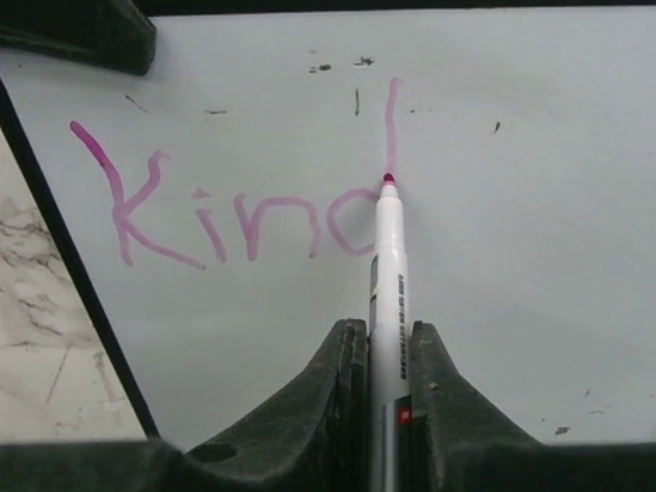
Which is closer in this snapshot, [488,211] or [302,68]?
[302,68]

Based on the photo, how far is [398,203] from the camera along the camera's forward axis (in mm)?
178

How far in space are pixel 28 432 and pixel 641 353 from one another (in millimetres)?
292

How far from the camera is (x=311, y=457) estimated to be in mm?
76

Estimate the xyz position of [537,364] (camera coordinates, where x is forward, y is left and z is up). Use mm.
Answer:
(236, -85, -48)

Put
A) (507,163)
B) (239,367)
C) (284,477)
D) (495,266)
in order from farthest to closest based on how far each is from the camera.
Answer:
(239,367) → (495,266) → (507,163) → (284,477)

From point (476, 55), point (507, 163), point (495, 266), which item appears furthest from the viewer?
point (495, 266)

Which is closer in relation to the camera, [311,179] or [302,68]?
[302,68]

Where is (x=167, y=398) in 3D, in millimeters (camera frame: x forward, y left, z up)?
(260, 65, -63)

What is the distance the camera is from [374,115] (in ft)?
0.578

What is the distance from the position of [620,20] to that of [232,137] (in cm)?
11.2

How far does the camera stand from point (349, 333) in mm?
132

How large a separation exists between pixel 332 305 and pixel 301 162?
6.0cm

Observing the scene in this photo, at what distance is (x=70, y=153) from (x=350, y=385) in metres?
0.127

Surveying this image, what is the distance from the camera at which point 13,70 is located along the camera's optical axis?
17.8 centimetres

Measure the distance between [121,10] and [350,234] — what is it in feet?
0.299

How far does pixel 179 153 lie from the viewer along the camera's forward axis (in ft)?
0.624

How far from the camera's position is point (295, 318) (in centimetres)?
22.9

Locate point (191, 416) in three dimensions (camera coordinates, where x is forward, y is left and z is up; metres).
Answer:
(0.267, 0.057, -0.072)

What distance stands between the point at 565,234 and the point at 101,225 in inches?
6.01

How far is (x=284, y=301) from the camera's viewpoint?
22.4cm

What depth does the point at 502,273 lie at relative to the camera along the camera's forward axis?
209mm

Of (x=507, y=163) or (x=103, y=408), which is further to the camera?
(x=103, y=408)
